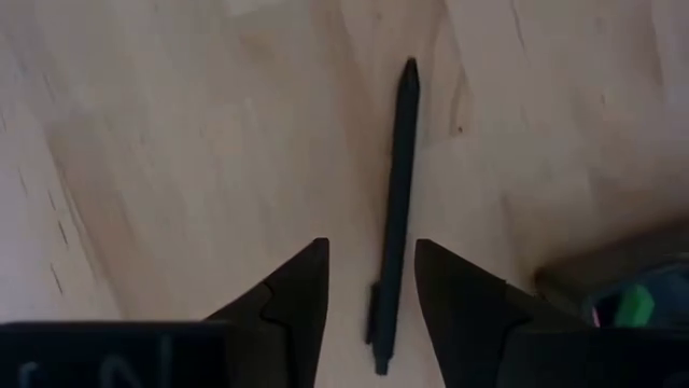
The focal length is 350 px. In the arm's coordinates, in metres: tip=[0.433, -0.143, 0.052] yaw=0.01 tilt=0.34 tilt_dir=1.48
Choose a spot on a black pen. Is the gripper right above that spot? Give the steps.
Black pen: at (397, 205)
Going straight down, the gripper lands at: (364, 236)
Error right in the picture ≈ 0.015 m
Error up in the picture ≈ 0.015 m
Picture right, in the arm's axes = (cos(yaw), sin(yaw)) = (cos(0.01), sin(0.01)) = (1.000, 0.010)
Picture up, in the arm's axes = (-sin(yaw), cos(yaw)) = (-0.010, 1.000)
Move = error right × picture right + error up × picture up = 0.015 × (1.000, 0.010) + 0.015 × (-0.010, 1.000) = (0.015, 0.015) m
Goal = tip + move = (0.433, -0.143) + (0.015, 0.015) = (0.448, -0.128) m
Length of the move = √(0.015² + 0.015²) = 0.021 m
Lined up (within 0.02 m)? 0.021 ≥ 0.02, so no
